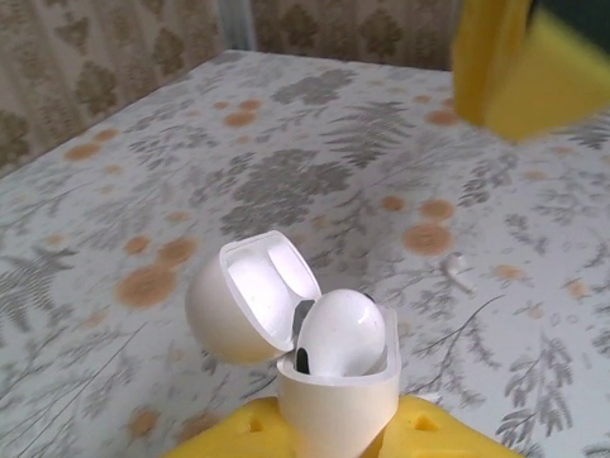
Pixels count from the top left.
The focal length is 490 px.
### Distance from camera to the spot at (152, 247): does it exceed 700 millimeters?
No

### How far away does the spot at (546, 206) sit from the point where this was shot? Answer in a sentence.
It's about 406 millimeters away.

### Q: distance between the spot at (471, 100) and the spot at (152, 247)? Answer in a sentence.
That's roughly 311 millimeters.

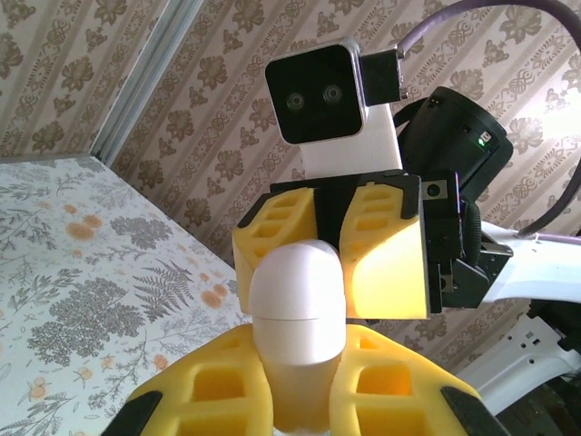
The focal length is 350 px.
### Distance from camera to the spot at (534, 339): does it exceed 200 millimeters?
Yes

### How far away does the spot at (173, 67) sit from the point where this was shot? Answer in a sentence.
It's about 752 millimeters away.

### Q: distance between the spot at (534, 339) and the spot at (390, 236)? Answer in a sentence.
That's roughly 416 millimeters.

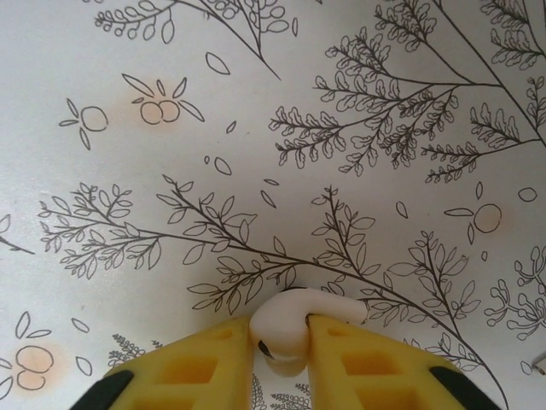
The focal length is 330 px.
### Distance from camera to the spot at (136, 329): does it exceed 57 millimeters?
Yes

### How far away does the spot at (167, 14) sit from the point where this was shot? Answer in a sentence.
It's about 73 millimeters away.

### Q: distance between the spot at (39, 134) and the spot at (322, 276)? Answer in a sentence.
That's roughly 78 millimeters.

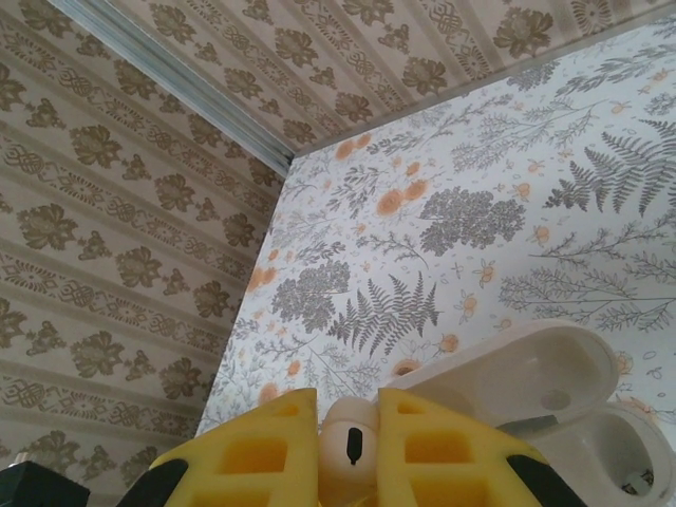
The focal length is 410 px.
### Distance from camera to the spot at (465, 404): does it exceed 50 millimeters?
Yes

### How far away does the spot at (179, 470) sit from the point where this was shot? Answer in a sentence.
It's about 60 millimeters away.

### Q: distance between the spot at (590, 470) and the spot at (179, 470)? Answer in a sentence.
That's roughly 83 millimeters.

